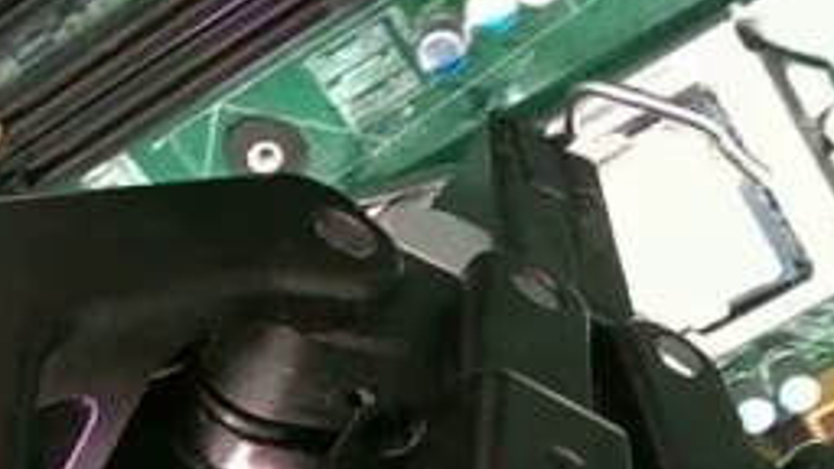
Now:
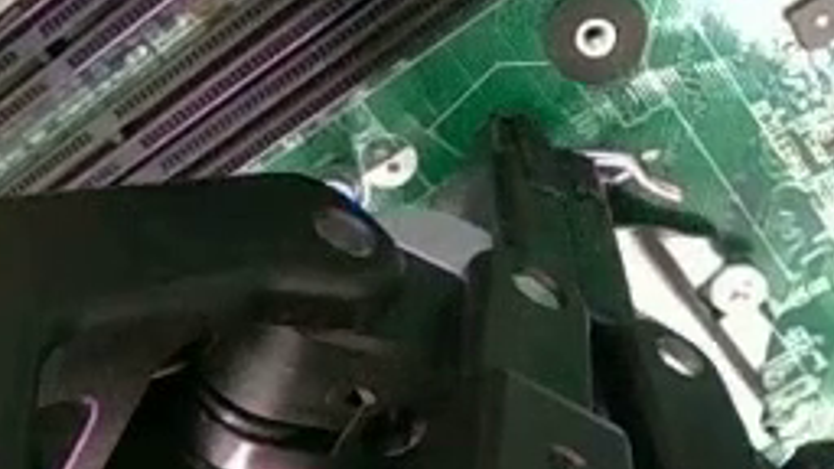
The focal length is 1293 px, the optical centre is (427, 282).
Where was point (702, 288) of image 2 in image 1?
[818, 120]
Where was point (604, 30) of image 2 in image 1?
out of view
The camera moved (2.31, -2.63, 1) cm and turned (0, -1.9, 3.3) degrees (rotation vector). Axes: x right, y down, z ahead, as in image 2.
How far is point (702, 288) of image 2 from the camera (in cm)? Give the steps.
In image 1: (818, 120)
Lens distortion: small
With the camera's turn undone = (818, 120) rotated by (0, 1.9, -3.3) degrees = (855, 95)
Shift in y = 95 - 288 = -193 px
Pixels from centre = 95 - 282 = -187 px
Depth = (focal length * move down - pixels from centre * move ahead) / shift = (1293 * (-2.63) - (-187) * 1) / (-193) = (-3400.59 - (-187)) / (-193) = -3213.59 / (-193) = 16.7 cm
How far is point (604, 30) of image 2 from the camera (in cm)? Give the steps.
In image 1: out of view, so can't triangulate
Depth by eye ~ 15.3 cm
